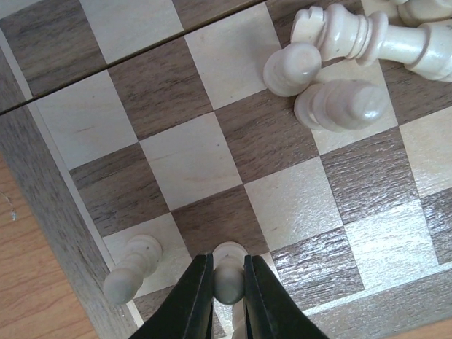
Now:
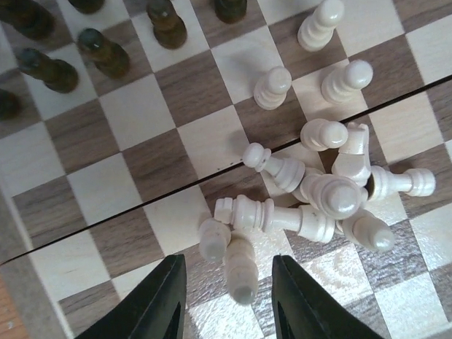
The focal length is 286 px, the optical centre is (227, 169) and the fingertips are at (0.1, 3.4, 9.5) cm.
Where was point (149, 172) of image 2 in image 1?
out of view
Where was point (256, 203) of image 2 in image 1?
[358, 17]
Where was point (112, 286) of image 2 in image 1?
[140, 151]
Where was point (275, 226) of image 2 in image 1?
[382, 53]
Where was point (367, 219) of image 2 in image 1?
out of view
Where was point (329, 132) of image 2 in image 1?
out of view
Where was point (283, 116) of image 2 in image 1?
out of view
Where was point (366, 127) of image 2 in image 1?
out of view
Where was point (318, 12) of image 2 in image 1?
out of view
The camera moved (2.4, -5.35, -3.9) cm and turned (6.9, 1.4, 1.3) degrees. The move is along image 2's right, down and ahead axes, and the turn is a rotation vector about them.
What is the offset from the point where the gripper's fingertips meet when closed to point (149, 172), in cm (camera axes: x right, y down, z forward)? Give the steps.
Match in image 1: out of view, so can't triangulate
Depth by eye ~ 14.3 cm
Right of the camera = (x - centre x) * depth / focal length = (149 - 227) * 14.3 / 286 = -3.9 cm
Down from the camera = (y - centre y) * depth / focal length = (172 - 169) * 14.3 / 286 = 0.2 cm
Offset = (right, down, depth) - fingertips = (-3.9, 0.2, 14.3) - (0.1, 3.4, 9.5) = (-4.0, -3.2, 4.8) cm
Is that point where the fingertips would close? no
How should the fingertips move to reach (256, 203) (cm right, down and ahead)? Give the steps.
Match in image 1: (358, 17)
Lens distortion: small
Corrected for the turn = (358, 17) rotated by (-6.9, -1.4, -1.3) degrees = (340, 57)
Parallax in y = 57 - 203 = -146 px
Pixels from centre = 57 - 169 = -112 px
Depth = (focal length * move down - pixels from centre * move ahead) / parallax = (286 * (-5.35) - (-112) * (-3.9)) / (-146) = (-1530.1 - 436.8) / (-146) = -1966.9 / (-146) = 13.5 cm
Right of the camera = (x - centre x) * depth / focal length = (256 - 227) * 13.5 / 286 = 1.4 cm
Down from the camera = (y - centre y) * depth / focal length = (203 - 169) * 13.5 / 286 = 1.6 cm
Offset = (right, down, depth) - fingertips = (1.4, 1.6, 13.5) - (0.1, 3.4, 9.5) = (1.3, -1.8, 4.0) cm
Is that point where the fingertips would close? no
